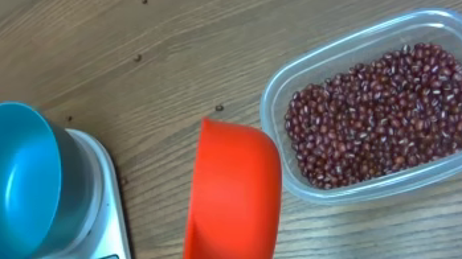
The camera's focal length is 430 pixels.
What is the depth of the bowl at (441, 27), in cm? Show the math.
Actual size ≈ 12.0 cm
Edges: (357, 32), (415, 188)
Size in the image = √((415 − 357)² + (188 − 32)²) = 166 px
Depth = focal length × actual size / size in the image = 430 × 12.0 / 166 = 31.1 cm
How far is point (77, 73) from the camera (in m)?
0.531
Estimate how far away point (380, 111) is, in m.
0.324
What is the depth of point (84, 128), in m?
0.513
